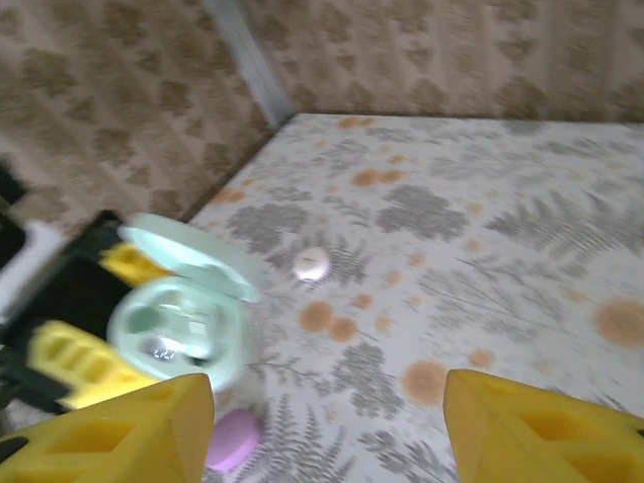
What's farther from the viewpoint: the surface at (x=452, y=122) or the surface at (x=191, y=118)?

surface at (x=191, y=118)

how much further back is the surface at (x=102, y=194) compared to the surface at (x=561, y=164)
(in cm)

20.3

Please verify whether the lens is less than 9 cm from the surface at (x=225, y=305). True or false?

false

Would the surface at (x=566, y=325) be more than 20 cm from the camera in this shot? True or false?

true

